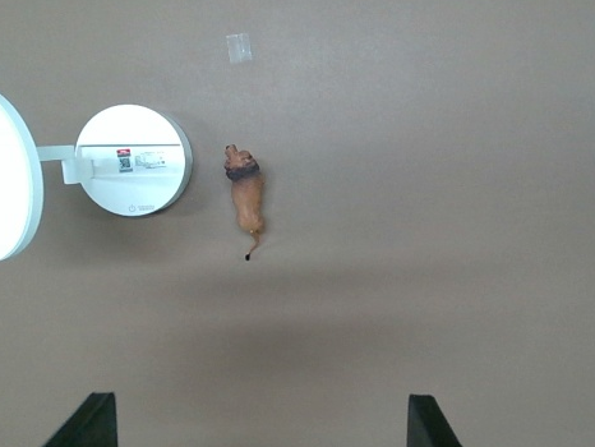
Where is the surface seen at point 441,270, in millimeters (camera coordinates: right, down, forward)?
(164, 53, 565)

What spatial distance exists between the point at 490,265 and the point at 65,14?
0.55m

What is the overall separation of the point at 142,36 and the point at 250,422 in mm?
458

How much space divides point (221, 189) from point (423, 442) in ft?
1.48

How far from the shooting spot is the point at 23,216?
0.979 feet

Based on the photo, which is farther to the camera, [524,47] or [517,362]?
[517,362]

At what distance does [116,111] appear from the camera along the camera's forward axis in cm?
51.4

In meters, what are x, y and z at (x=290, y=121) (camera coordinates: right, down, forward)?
(-0.008, -0.112, 0.545)

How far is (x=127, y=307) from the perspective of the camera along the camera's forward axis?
22.58 inches

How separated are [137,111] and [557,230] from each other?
0.48 metres

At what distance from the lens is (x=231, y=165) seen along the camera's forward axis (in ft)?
1.57

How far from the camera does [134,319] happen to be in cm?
57.5

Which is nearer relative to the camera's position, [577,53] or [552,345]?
[577,53]

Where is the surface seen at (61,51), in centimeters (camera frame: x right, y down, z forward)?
(-25.9, -18.9, 53.6)

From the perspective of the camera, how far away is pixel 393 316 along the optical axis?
572 mm

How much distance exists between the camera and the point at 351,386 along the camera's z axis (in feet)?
1.92

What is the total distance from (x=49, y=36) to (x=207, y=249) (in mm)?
291

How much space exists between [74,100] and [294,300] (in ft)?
1.09

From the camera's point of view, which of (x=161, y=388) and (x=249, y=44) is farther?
(x=161, y=388)

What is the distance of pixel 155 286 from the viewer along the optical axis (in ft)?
1.87

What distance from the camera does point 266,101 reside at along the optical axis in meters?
0.54
